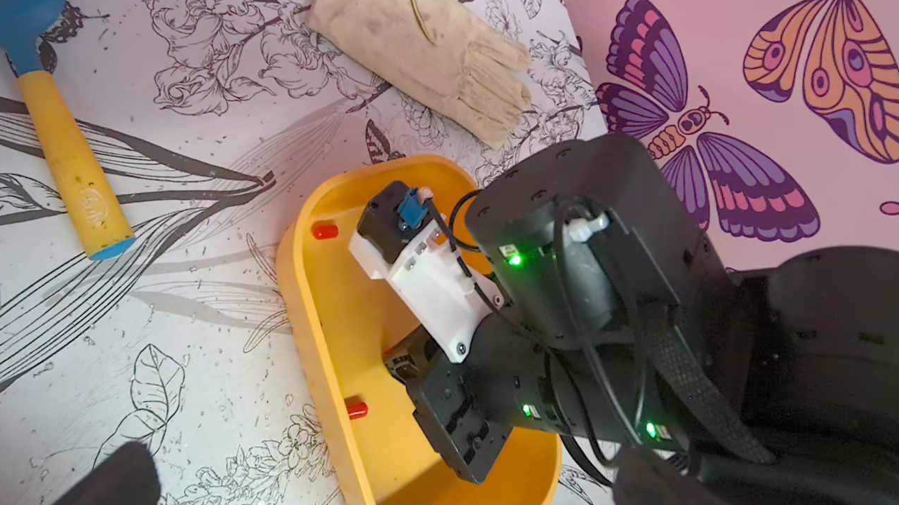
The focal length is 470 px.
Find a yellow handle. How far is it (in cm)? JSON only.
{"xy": [104, 231], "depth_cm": 25.6}
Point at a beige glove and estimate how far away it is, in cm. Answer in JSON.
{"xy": [390, 15], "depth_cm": 43.9}
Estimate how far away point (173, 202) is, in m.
0.303
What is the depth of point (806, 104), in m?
0.497
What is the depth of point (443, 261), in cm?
25.7
